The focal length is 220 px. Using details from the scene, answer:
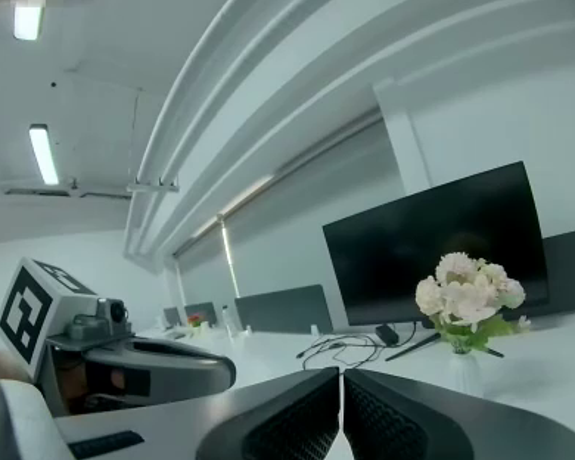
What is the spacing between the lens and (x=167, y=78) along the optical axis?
70.81 inches

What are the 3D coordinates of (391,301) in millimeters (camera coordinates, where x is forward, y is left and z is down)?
(583, -302, 211)

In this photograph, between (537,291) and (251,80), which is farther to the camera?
(251,80)

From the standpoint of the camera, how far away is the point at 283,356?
0.835 m

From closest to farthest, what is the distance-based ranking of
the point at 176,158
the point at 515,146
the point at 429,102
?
the point at 515,146, the point at 429,102, the point at 176,158

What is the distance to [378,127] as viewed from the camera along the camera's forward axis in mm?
1010

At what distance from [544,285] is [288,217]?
132.8 cm

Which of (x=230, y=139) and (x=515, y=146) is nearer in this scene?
(x=515, y=146)

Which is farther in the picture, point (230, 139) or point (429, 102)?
point (230, 139)

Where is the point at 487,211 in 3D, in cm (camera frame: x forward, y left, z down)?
(39.8, -46.9, -5.8)

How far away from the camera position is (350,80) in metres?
0.881

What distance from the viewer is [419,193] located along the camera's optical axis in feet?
1.696

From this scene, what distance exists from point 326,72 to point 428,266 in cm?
97.8

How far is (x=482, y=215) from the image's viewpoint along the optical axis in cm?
40.6

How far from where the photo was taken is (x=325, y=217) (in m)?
1.242

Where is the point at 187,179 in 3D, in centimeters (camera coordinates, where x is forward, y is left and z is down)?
(187.2, 83.9, -42.8)

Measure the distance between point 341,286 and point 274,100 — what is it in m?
1.013

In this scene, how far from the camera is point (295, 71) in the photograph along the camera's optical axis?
976 mm

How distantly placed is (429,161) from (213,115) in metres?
1.120

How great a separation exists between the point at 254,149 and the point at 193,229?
1451 millimetres

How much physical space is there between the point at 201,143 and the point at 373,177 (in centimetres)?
127.5

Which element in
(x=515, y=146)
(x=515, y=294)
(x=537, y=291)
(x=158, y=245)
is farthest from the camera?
(x=158, y=245)

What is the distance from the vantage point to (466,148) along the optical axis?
0.587 meters
